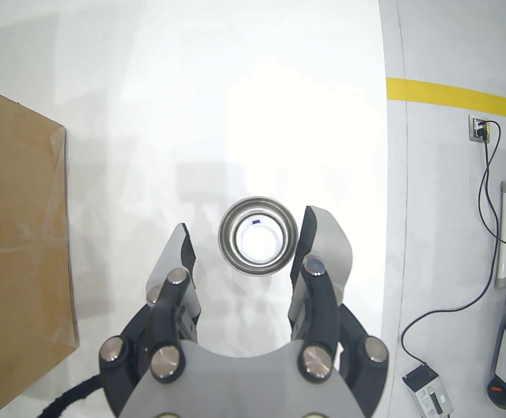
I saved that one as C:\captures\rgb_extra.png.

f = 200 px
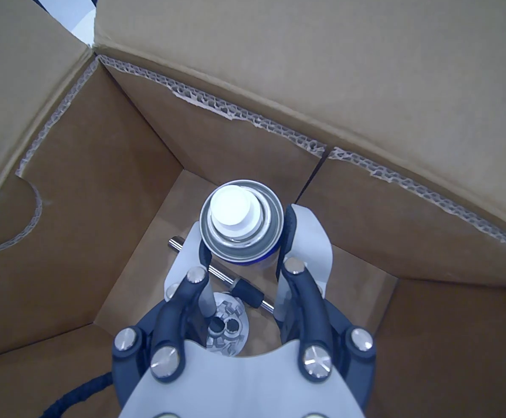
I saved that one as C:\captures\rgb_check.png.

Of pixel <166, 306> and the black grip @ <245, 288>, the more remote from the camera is the black grip @ <245, 288>.
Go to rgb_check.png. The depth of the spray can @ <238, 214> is eighty-eight millimetres.
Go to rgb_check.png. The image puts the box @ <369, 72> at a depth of eighty-one millimetres.
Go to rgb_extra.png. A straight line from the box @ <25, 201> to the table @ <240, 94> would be two hundred six millimetres long.
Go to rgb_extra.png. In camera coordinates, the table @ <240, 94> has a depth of two hundred one millimetres.
